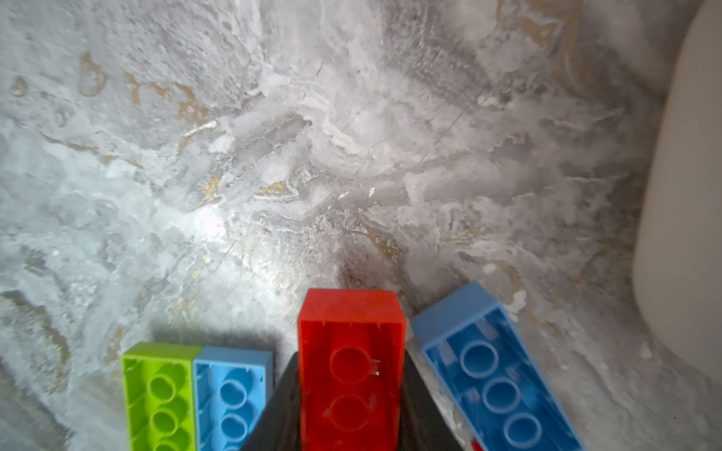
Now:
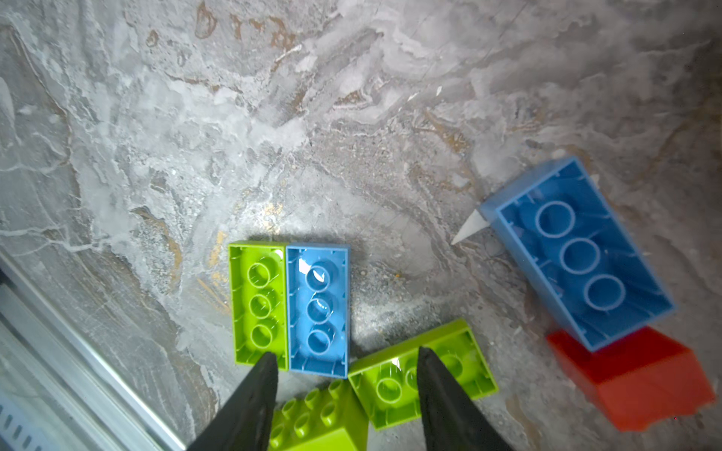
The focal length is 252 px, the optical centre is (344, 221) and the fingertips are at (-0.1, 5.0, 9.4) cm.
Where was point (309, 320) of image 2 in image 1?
[223, 437]
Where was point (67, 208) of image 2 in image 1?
out of view
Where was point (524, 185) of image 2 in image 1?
[451, 324]
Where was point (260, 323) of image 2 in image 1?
[165, 439]
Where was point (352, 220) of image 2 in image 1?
[277, 321]
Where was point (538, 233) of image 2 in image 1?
[462, 370]
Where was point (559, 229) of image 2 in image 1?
[483, 369]
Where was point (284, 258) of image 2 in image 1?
[192, 373]
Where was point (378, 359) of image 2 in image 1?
out of view
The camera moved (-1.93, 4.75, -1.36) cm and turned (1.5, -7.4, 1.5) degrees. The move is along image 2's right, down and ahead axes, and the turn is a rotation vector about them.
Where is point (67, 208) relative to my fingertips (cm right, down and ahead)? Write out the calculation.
In image 1: out of view, so can't triangulate
Depth by eye ≈ 16.6 cm
Right of the camera = (x - centre x) × depth / focal length = (67 - 344) × 16.6 / 252 = -18.2 cm
Down from the camera = (y - centre y) × depth / focal length = (208 - 221) × 16.6 / 252 = -0.9 cm
From the fingertips = (right, down, depth) - fingertips = (-18.2, -0.9, 16.6) - (-0.1, 5.0, 9.4) = (-18.1, -5.9, 7.2) cm
Between the fingers? no
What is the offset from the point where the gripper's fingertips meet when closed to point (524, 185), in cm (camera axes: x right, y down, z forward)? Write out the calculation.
In image 1: (451, 324)
Lens distortion: small
Corrected for the turn = (451, 324) rotated by (-1.5, 7.4, -1.5) degrees = (496, 336)
Disparity in y = 336 - 185 = 151 px
Pixels from centre = 336 - 221 = 115 px
Depth = (focal length × move down - pixels from centre × move ahead) / disparity = (252 × 4.75 - 115 × (-1.36)) / 151 = (1197 - (-156.4)) / 151 = 1353.4 / 151 = 9.0 cm
Right of the camera = (x - centre x) × depth / focal length = (524 - 344) × 9.0 / 252 = 6.4 cm
Down from the camera = (y - centre y) × depth / focal length = (185 - 221) × 9.0 / 252 = -1.3 cm
From the fingertips = (right, down, depth) - fingertips = (6.4, -1.3, 9.0) - (-0.1, 5.0, 9.4) = (6.5, -6.3, -0.4) cm
Between the fingers? no
